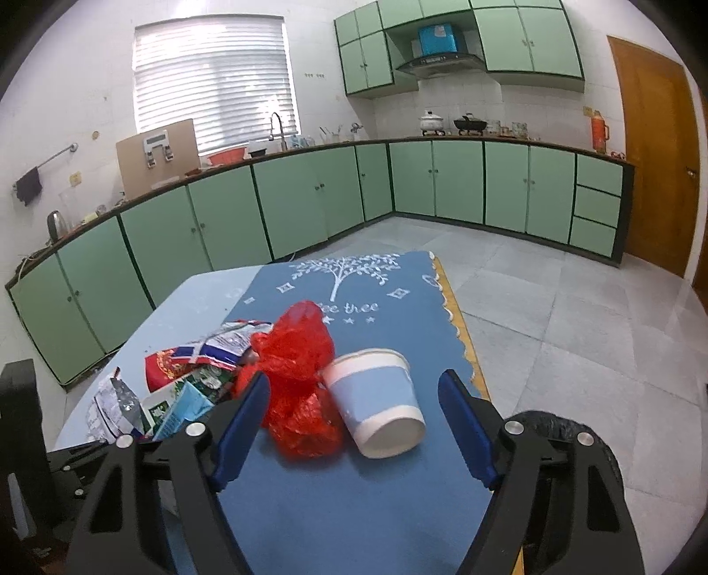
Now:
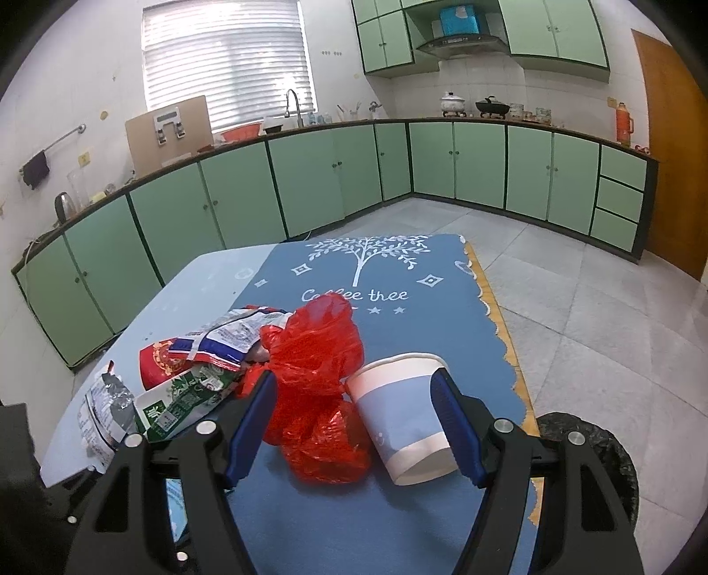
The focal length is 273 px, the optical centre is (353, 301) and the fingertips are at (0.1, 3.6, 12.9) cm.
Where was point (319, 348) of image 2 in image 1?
[298, 343]
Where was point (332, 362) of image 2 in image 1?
[308, 355]
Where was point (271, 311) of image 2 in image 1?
[259, 323]
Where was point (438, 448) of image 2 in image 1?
[392, 419]
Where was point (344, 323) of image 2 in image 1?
[317, 323]
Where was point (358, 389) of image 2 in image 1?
[330, 378]
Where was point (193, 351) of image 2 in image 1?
[194, 356]
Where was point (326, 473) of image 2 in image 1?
[306, 447]
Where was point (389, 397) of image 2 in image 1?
[355, 384]
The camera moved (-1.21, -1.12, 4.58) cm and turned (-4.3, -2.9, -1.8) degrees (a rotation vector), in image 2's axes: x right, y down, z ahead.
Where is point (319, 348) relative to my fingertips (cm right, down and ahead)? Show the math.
In image 1: (298, 343)
Lens distortion: small
Without the rotation = (298, 343) rotated by (4.3, 2.9, 1.8) degrees = (312, 320)
Shift in y = 320 - 348 = -28 px
Pixels from centre = 320 - 301 = 19 px
Depth = (focal length × move down - pixels from centre × move ahead) / shift = (273 × (-1.12) - 19 × 4.58) / (-28) = (-305.76 - 87.02) / (-28) = -392.78 / (-28) = 14.0 cm
Right of the camera = (x - centre x) × depth / focal length = (319 - 353) × 14.0 / 273 = -1.7 cm
Down from the camera = (y - centre y) × depth / focal length = (348 - 301) × 14.0 / 273 = 2.4 cm
From the fingertips = (right, down, depth) - fingertips = (-1.7, 2.4, 14.0) - (0.1, 3.6, 12.9) = (-1.8, -1.2, 1.1) cm
Between the fingers? maybe
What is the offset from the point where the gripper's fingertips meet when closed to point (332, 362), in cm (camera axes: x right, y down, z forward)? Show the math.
In image 1: (308, 355)
Lens distortion: small
Without the rotation = (308, 355) rotated by (4.3, 2.9, 1.8) degrees = (321, 332)
Shift in y = 332 - 362 = -30 px
Pixels from centre = 332 - 301 = 31 px
Depth = (focal length × move down - pixels from centre × move ahead) / shift = (273 × (-1.12) - 31 × 4.58) / (-30) = (-305.76 - 141.98) / (-30) = -447.74 / (-30) = 14.9 cm
Right of the camera = (x - centre x) × depth / focal length = (332 - 353) × 14.9 / 273 = -1.1 cm
Down from the camera = (y - centre y) × depth / focal length = (362 - 301) × 14.9 / 273 = 3.3 cm
From the fingertips = (right, down, depth) - fingertips = (-1.1, 3.3, 14.9) - (0.1, 3.6, 12.9) = (-1.2, -0.3, 2.0) cm
Between the fingers? no
